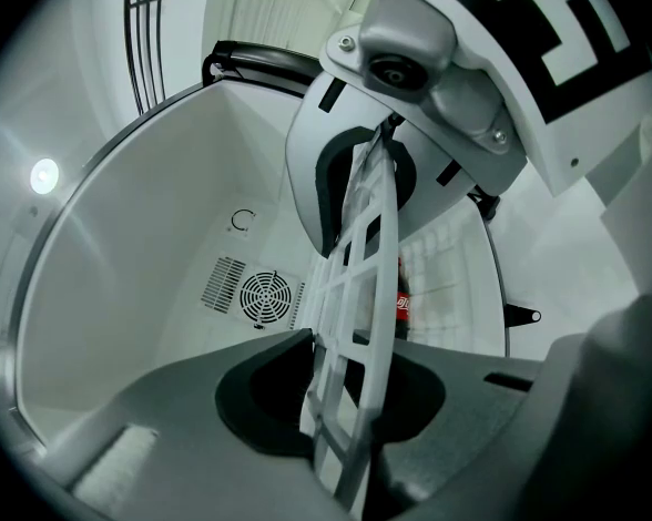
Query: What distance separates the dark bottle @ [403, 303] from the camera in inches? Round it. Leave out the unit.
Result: 11
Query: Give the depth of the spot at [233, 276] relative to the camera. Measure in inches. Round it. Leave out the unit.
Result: 10
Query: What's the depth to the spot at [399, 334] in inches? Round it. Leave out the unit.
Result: 10
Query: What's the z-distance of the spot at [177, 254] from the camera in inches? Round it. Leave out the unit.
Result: 8
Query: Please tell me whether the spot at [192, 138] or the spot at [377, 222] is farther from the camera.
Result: spot at [192, 138]
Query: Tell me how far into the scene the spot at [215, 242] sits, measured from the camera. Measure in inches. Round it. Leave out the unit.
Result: 10
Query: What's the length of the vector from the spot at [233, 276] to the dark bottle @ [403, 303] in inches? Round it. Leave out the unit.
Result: 11
